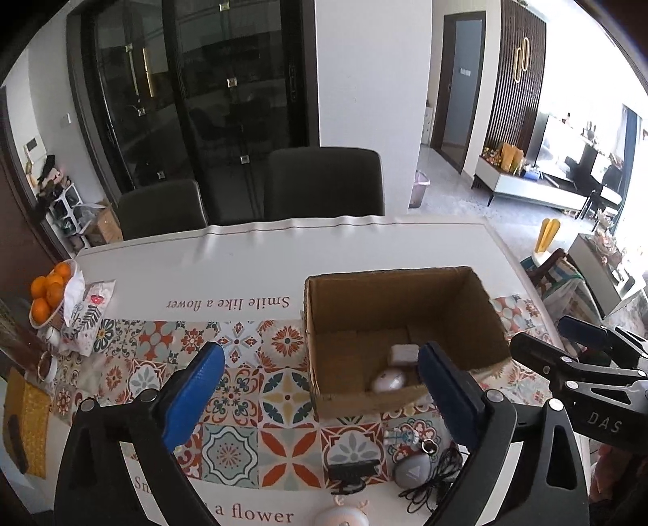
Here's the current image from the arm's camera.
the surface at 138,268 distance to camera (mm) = 544
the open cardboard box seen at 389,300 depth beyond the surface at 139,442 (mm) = 294
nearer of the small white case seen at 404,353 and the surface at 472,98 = small white case seen at 404,353
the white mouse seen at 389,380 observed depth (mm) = 328
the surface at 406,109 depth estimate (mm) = 1104
